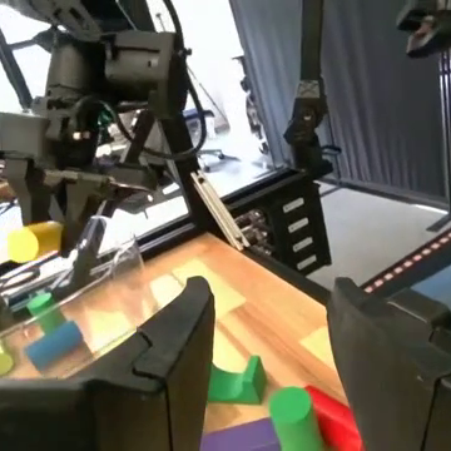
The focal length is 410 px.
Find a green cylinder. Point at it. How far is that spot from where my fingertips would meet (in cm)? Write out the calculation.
Where the fingertips would meet: at (269, 300), depth ≈ 11.0 cm
Green cylinder: at (293, 417), depth ≈ 25.6 cm
Ahead = object depth − fingertip depth = 25.6 − 11.0 = 14.6 cm
Right of the fingertips ≈ 2.9 cm
Down from the fingertips ≈ 10.0 cm
Straight-line distance = √(ahead² + right² + down²) = √(14.6² + 2.9² + 10.0²) = 17.9 cm
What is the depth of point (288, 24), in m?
2.523
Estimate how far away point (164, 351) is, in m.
0.066
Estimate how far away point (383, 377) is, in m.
0.074
